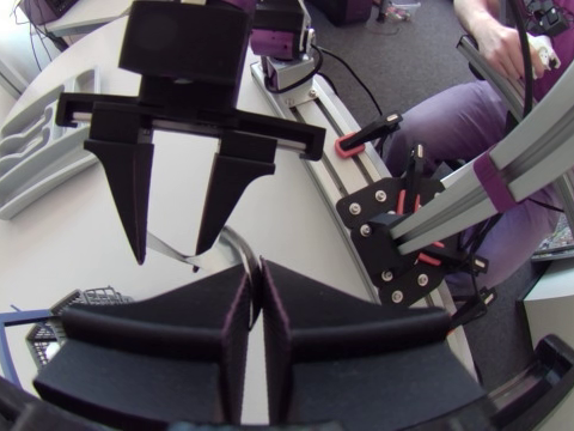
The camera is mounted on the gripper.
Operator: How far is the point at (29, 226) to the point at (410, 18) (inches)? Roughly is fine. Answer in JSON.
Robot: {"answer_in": 97}
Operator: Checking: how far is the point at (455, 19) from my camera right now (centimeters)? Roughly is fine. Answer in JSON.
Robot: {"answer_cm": 159}
